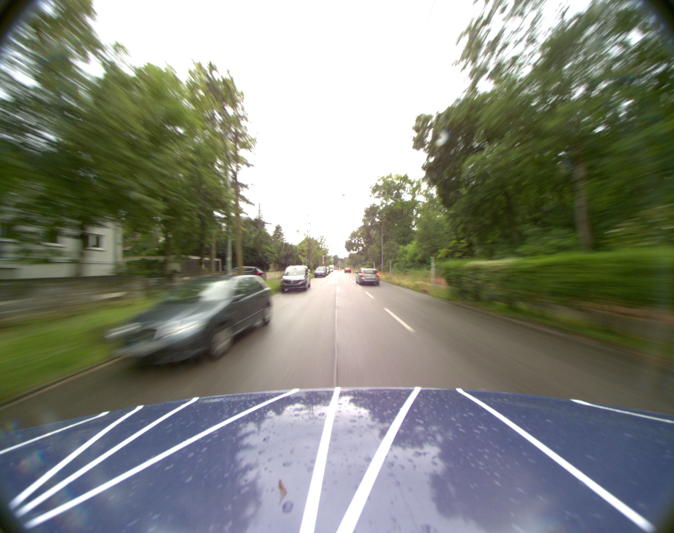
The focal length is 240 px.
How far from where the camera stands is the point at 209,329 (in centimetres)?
397

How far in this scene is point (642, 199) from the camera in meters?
15.5

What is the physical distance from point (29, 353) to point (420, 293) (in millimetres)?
14719

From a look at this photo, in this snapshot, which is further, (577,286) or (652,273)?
(577,286)

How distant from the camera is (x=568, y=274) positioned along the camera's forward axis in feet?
16.6

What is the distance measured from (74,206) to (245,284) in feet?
26.0

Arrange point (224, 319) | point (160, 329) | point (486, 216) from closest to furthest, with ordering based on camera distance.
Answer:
1. point (160, 329)
2. point (224, 319)
3. point (486, 216)

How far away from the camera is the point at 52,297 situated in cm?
693

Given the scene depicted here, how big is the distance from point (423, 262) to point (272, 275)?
72.8 ft

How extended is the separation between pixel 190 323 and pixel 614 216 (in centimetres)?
2207

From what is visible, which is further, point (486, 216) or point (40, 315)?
point (486, 216)

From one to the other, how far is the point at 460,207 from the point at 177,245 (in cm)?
2020

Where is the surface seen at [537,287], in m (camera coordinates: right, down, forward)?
(4.97, 0.47, 5.90)

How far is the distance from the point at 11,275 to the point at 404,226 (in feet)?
167

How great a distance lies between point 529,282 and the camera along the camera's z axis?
243 inches

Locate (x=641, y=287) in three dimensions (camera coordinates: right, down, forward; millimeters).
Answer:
(4999, 300, 3908)

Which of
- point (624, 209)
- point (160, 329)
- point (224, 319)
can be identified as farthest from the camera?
point (624, 209)

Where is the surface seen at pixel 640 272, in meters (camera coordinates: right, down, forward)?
(4.98, 0.06, 3.90)

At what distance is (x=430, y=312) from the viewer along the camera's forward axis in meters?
8.58

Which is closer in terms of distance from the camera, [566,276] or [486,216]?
[566,276]

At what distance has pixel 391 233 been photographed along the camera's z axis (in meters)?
65.5

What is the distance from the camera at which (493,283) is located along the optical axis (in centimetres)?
748

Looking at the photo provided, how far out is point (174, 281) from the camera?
12101mm
